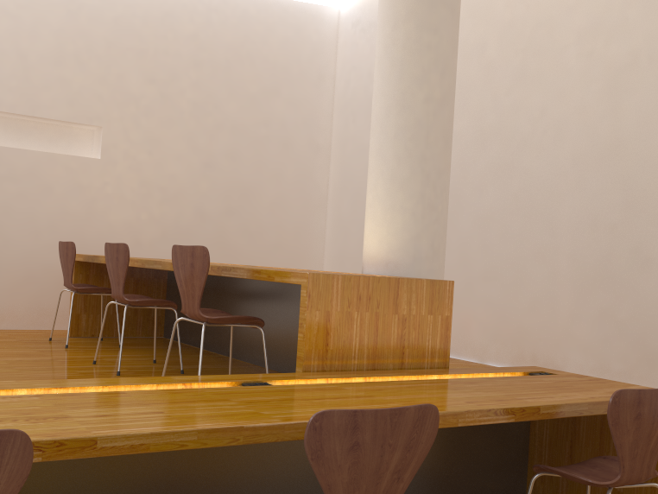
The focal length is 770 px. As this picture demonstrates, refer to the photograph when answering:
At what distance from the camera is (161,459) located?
8.34 feet

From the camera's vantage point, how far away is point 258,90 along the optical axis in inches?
273

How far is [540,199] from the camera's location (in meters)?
5.25

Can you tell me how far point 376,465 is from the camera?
1776mm

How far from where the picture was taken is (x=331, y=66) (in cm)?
739

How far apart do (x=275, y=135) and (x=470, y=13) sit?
6.81ft

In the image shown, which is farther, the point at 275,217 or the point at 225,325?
the point at 275,217

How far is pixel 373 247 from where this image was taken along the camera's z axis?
3889 millimetres

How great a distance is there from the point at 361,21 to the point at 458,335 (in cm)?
313

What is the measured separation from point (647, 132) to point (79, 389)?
12.2 ft

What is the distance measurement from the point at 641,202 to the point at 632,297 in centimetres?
57

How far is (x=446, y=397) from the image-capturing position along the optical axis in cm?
253

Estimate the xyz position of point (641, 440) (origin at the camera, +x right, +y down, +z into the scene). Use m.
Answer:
(0.98, 0.61, 2.43)

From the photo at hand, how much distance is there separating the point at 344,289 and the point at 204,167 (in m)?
3.90

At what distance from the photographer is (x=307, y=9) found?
7.23 metres

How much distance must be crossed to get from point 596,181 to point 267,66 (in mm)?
3314

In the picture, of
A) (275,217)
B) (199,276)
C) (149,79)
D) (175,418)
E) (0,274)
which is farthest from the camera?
(275,217)

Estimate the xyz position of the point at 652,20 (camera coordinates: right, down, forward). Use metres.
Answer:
(1.93, -1.35, 4.65)

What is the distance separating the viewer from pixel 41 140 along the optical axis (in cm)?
608

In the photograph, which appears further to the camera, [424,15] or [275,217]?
[275,217]

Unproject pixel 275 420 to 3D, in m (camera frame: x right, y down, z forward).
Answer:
(-0.14, 0.45, 1.99)

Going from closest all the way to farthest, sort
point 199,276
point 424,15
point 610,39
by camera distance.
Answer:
point 199,276 → point 424,15 → point 610,39

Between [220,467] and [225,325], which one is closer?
[220,467]
